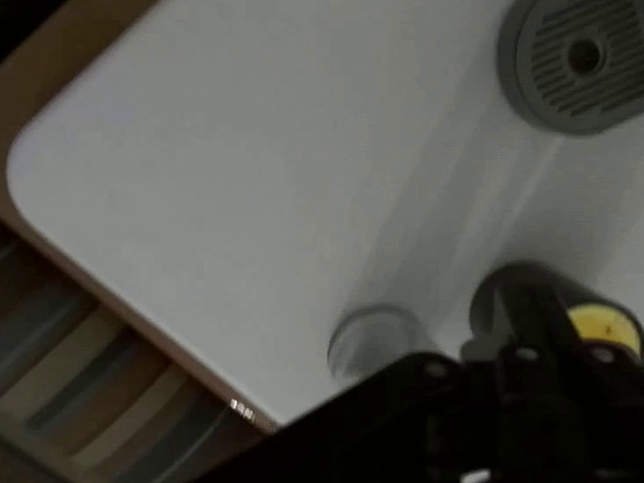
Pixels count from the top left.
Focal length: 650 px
In this image, the depth of the surface at column 439, row 201 is roughly 462 mm.
In this image, the depth of the surface at column 181, row 449 is roughly 556 mm.
In this image, the depth of the surface at column 455, row 32 is roughly 431 mm.
In this image, the depth of the surface at column 204, row 54 is roughly 420 mm.
In this image, the depth of the surface at column 175, row 354 is roughly 502 mm.
